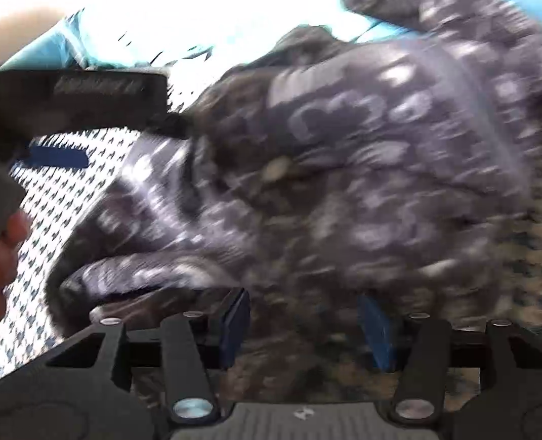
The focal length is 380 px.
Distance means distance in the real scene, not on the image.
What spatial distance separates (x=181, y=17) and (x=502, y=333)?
0.620 metres

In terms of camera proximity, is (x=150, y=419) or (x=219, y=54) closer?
(x=150, y=419)

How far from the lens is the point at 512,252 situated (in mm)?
215

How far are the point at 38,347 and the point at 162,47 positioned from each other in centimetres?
52.2

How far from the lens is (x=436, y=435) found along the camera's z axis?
49 mm

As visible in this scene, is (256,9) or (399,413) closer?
(399,413)

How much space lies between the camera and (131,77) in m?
0.148

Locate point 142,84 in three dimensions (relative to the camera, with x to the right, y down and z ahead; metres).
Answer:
(-0.057, -0.059, 0.152)

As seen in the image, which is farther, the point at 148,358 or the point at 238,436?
the point at 148,358

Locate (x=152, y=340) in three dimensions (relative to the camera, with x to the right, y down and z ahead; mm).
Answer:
(-30, 30, 87)

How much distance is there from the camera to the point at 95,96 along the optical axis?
0.481 ft

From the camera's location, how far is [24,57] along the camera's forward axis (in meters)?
0.586

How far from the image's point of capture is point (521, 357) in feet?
0.224

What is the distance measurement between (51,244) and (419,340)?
413mm

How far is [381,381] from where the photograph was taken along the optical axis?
0.188 metres

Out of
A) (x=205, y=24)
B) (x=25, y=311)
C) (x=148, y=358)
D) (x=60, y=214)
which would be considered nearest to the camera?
(x=148, y=358)

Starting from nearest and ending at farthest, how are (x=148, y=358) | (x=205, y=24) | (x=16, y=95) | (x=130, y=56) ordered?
(x=148, y=358) < (x=16, y=95) < (x=205, y=24) < (x=130, y=56)

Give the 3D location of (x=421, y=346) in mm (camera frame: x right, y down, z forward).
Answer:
(33, 29, 77)

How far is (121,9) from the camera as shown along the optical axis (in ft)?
1.954

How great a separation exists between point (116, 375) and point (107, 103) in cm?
12.3

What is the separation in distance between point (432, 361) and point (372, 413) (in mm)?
22

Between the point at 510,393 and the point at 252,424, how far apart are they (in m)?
0.046

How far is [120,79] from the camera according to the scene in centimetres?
14.7
